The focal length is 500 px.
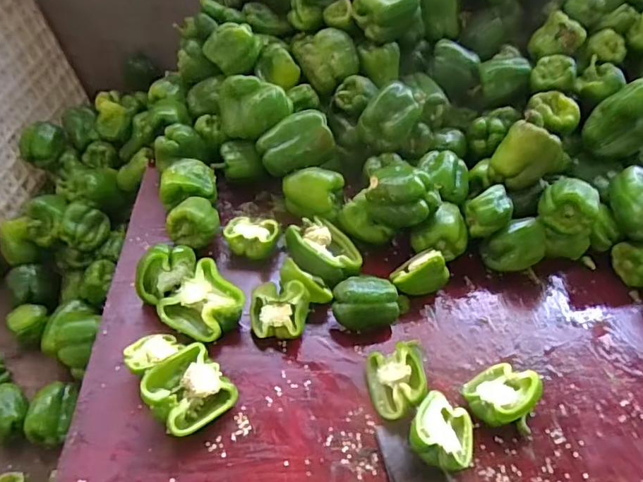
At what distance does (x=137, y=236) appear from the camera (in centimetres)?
74.5

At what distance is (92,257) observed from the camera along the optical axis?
0.954m

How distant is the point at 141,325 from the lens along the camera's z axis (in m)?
0.643

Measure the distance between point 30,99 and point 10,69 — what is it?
0.247 feet

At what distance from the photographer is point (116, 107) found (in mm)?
1050

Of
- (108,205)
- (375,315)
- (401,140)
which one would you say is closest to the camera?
(375,315)

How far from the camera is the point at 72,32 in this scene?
1225mm

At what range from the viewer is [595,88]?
2.852 feet

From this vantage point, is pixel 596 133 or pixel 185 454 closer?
pixel 185 454

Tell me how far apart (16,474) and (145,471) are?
0.400 metres

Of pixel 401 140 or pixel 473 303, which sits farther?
pixel 401 140

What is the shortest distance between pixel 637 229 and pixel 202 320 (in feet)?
2.060

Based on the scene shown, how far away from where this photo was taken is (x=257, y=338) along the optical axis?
0.644 metres

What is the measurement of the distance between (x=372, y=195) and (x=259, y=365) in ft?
0.922

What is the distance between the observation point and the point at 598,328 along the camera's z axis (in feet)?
2.349

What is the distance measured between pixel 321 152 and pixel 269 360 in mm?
329

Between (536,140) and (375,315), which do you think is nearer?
(375,315)

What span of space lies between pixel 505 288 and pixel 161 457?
52.6 centimetres

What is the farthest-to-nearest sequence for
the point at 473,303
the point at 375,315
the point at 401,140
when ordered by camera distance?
the point at 401,140 → the point at 473,303 → the point at 375,315

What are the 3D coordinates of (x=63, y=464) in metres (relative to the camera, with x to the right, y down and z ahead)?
(-0.262, 0.226, 0.509)

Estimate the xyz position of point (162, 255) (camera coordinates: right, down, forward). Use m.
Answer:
(-0.199, 0.018, 0.632)

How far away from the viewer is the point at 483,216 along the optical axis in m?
0.725

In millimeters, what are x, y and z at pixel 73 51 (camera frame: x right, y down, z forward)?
(-611, -466, 1247)
